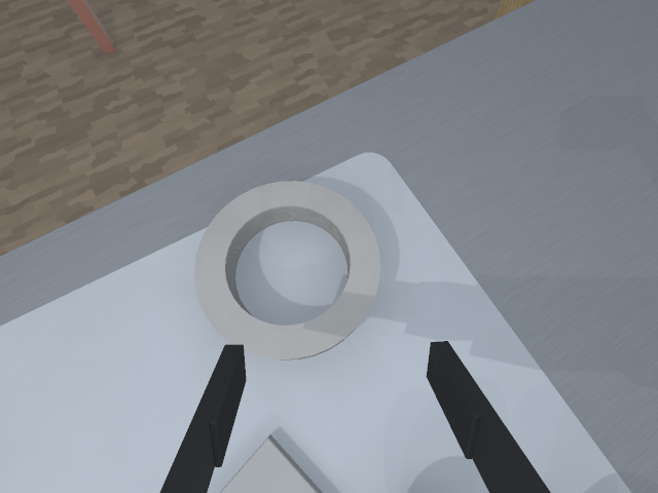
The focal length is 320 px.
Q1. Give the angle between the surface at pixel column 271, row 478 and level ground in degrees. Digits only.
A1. 0

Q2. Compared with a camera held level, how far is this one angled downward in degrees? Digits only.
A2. 70

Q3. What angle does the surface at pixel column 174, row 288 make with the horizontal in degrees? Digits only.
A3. 0

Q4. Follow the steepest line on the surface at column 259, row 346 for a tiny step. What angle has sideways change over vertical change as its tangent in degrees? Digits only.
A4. 90

